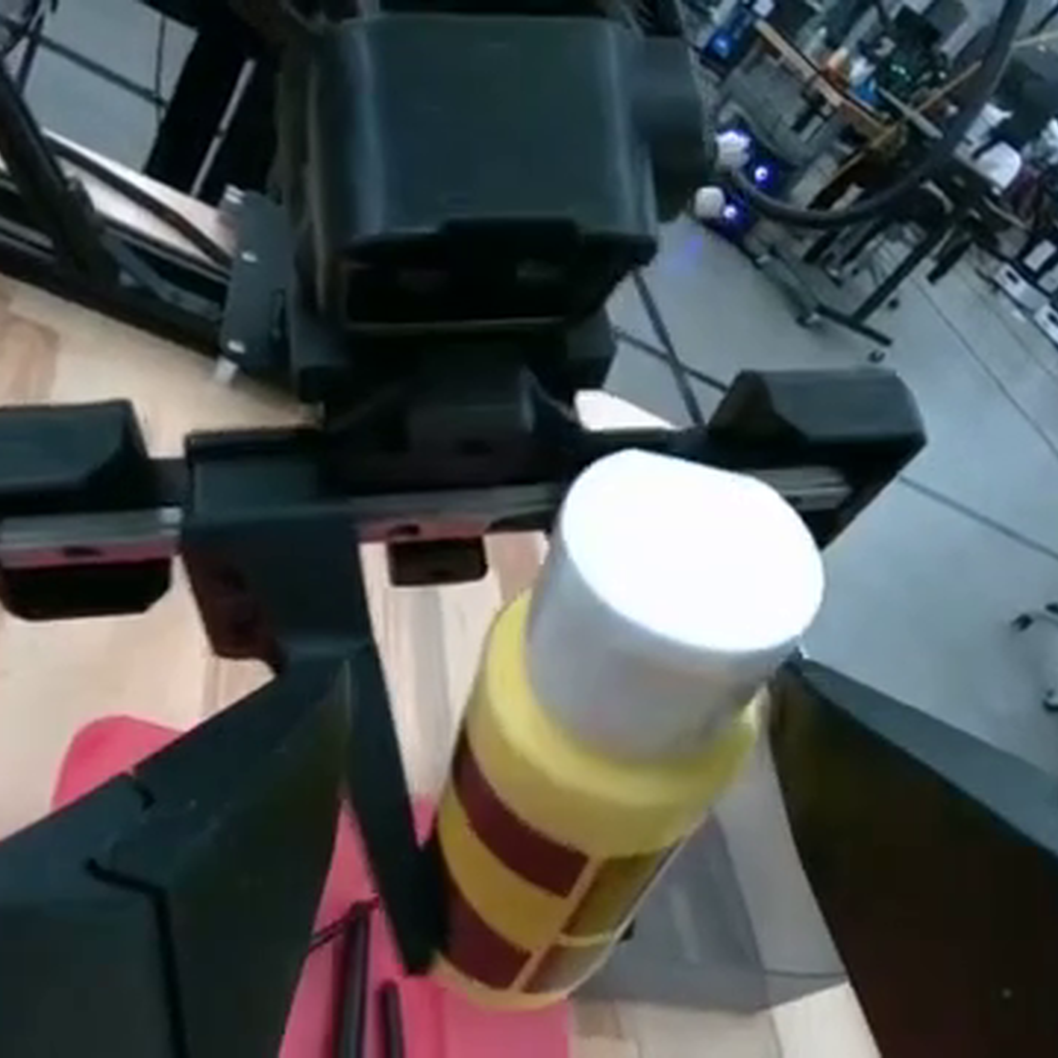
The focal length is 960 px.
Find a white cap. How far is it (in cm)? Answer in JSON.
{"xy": [680, 589], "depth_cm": 9.0}
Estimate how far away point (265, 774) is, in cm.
7.7
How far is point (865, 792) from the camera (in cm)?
8.3
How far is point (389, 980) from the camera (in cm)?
37.5
